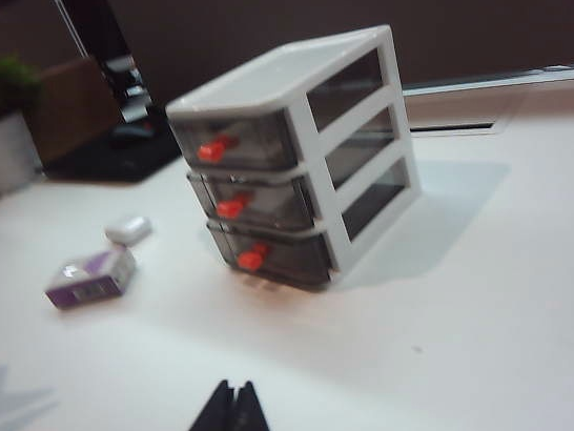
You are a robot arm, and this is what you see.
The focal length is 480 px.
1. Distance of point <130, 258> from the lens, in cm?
51.0 cm.
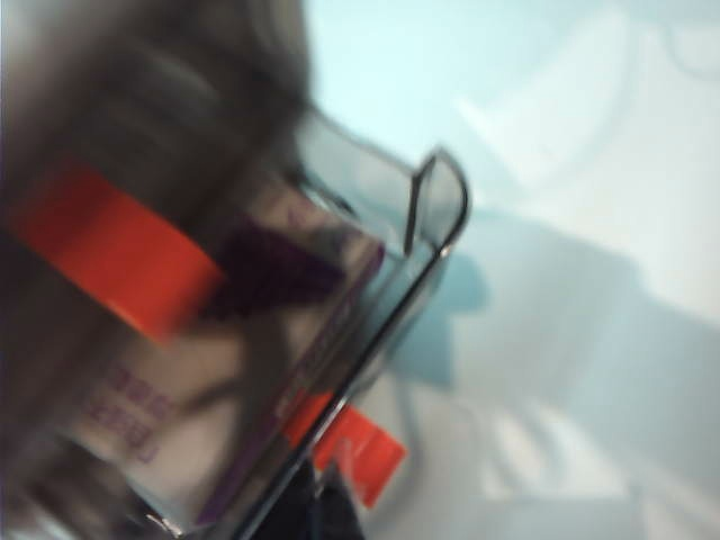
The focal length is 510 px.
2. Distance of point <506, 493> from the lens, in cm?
18.2 cm.
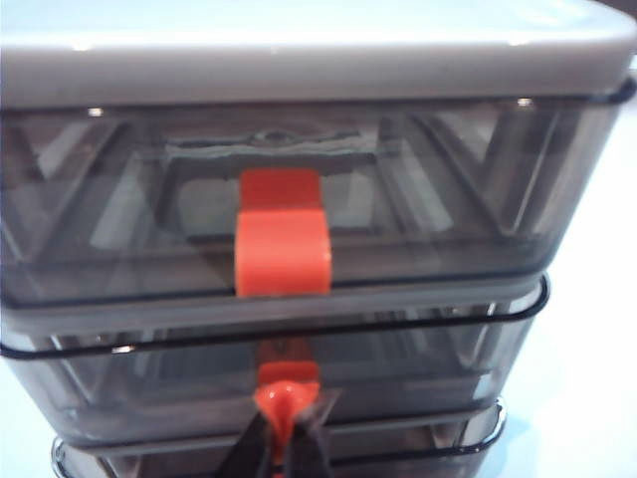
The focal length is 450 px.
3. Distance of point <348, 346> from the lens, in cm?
11.0 cm.
